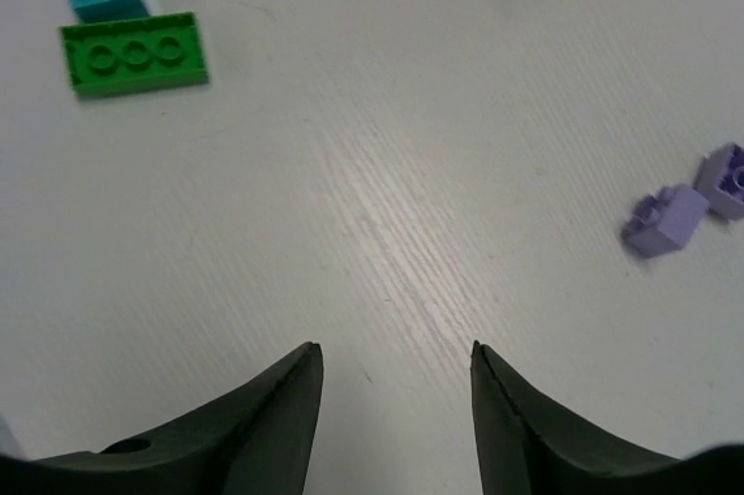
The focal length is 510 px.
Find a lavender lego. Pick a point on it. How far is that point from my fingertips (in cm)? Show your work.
Where the fingertips would meet: pixel (395, 356), depth ≈ 14.9 cm
Lavender lego: pixel (665, 220), depth ≈ 26.6 cm
Ahead = object depth − fingertip depth = 26.6 − 14.9 = 11.7 cm
Right of the fingertips ≈ 13.6 cm
Down from the fingertips ≈ -5.8 cm
Distance = √(ahead² + right² + down²) = √(11.7² + 13.6² + (-5.8)²) = 18.9 cm
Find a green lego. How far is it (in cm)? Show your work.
Location: (140, 54)
Opposite edges: (66, 63), (201, 47)
Size in the image = √((201 − 66)² + (63 − 47)²) = 136 px
Physical size ≈ 6.4 cm
Distance = focal length × physical size ÷ size in the image = 510 × 6.4 ÷ 136 = 24.0 cm
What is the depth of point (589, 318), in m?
0.288
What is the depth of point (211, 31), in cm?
26.8
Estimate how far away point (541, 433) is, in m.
0.085
